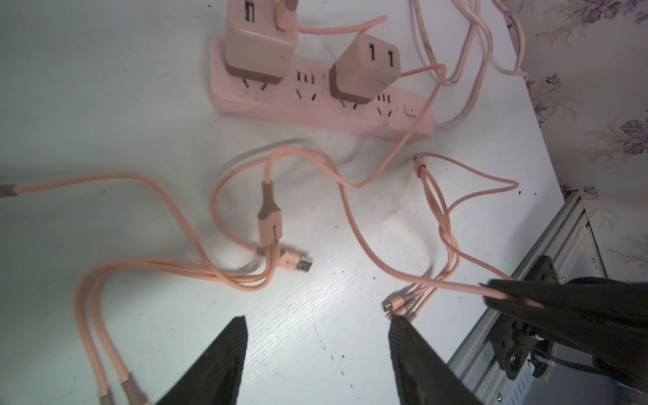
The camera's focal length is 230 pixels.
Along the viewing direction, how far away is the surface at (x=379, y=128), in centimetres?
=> around 23 cm
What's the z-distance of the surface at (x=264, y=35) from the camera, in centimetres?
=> around 13 cm
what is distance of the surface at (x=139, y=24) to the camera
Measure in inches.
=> around 7 in
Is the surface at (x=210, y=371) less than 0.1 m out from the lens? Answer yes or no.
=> yes
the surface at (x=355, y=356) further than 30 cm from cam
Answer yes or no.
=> no
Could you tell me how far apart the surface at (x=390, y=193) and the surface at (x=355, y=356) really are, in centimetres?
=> around 16 cm
